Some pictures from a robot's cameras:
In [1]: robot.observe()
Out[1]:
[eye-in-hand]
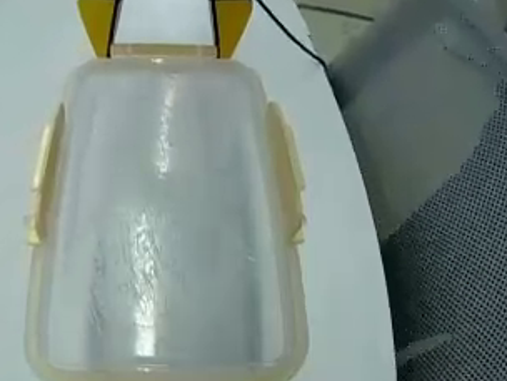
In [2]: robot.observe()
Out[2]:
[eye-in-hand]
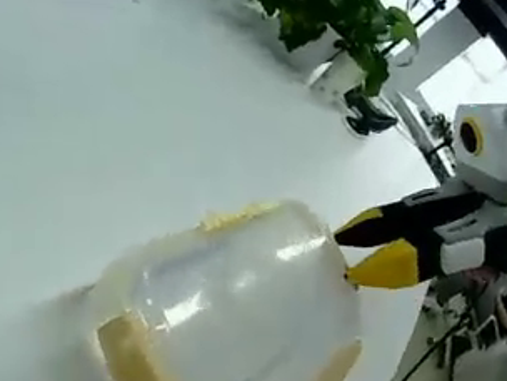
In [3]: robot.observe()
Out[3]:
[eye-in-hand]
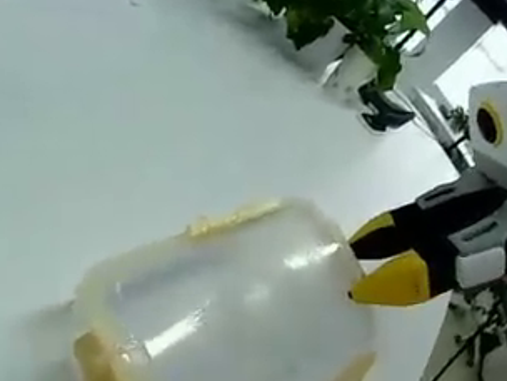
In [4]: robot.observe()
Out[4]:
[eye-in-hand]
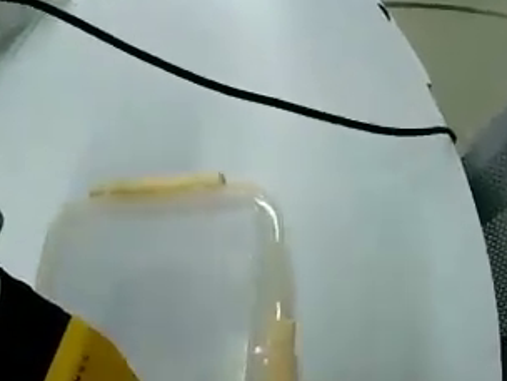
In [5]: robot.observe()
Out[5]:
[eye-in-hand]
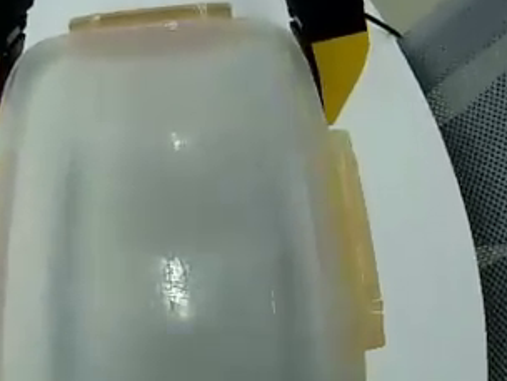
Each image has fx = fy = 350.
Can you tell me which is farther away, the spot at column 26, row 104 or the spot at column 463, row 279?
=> The spot at column 463, row 279 is deeper.
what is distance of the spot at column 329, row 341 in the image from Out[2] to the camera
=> It's 0.194m away.
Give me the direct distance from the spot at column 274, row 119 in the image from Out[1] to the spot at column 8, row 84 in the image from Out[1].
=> 0.301m or so.
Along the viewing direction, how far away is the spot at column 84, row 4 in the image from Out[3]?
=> Its depth is about 0.359m.
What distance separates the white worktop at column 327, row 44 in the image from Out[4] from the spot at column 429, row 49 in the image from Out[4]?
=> Around 1.534m.
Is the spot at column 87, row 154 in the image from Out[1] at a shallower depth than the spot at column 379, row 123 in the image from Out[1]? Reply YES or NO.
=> YES
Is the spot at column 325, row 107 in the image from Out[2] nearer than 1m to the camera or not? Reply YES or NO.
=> YES
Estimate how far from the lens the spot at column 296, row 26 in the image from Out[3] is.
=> About 0.622m from the camera.
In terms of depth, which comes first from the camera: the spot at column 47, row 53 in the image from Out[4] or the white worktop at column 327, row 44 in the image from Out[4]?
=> I'd say the white worktop at column 327, row 44 in the image from Out[4].
